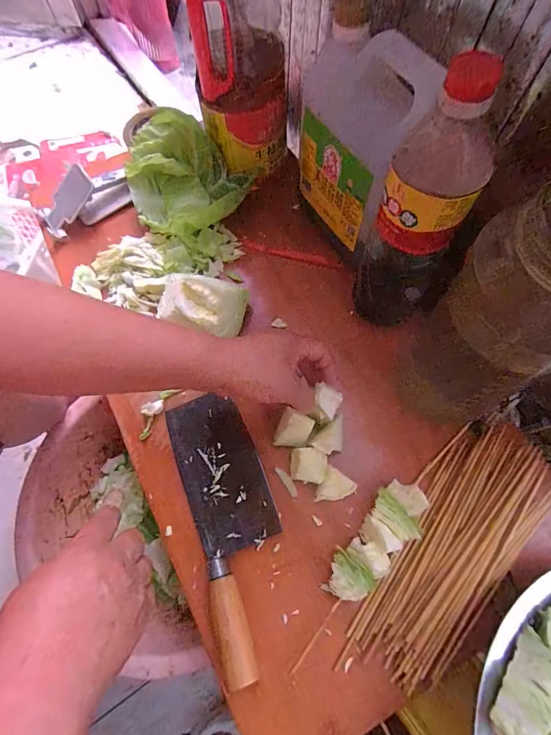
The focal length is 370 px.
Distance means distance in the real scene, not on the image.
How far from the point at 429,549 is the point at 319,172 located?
0.426 metres

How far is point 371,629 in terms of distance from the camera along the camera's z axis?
13.63 inches

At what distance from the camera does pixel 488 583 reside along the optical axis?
344 millimetres

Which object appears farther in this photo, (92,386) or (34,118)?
(34,118)

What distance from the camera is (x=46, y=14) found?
1081mm

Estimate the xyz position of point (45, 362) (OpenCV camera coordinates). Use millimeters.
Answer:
(-161, -4, 260)

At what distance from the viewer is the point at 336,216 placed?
17.71 inches

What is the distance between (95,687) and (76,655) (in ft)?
0.069

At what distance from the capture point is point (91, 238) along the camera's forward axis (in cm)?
54.0

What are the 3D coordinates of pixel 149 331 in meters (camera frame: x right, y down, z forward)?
(-0.097, -0.028, 0.286)

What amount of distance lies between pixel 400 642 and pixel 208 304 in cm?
38.4

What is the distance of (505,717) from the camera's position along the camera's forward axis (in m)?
0.255

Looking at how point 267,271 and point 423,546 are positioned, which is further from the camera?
point 267,271

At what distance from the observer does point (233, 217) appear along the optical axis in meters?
0.529

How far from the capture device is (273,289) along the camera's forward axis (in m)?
0.494

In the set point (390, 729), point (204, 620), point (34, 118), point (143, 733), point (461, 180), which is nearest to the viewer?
point (461, 180)

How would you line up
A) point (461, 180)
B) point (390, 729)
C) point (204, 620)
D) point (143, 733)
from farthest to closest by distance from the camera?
point (143, 733) > point (390, 729) > point (204, 620) > point (461, 180)

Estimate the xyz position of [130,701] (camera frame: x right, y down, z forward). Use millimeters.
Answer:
(-213, 491, 547)

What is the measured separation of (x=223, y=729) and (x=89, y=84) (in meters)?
1.541

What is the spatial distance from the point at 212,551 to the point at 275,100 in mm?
506

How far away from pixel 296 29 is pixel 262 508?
58.1cm

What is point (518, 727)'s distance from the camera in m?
0.249
